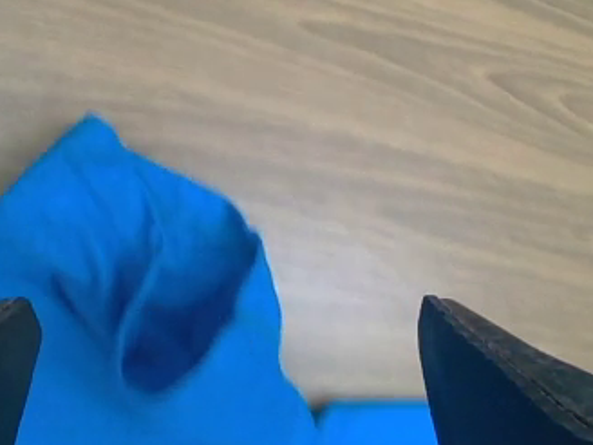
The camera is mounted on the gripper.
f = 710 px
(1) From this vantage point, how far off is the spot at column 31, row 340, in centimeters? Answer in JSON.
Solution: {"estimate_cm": 14.4}
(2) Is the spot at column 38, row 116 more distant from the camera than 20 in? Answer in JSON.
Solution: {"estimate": false}
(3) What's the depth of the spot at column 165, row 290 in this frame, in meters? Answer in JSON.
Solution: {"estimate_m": 0.277}
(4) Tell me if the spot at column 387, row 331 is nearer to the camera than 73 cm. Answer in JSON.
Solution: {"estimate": true}
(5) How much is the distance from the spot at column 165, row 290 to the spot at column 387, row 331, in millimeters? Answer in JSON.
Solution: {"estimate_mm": 106}
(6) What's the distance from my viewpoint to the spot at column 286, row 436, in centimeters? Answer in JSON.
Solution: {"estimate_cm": 29.5}
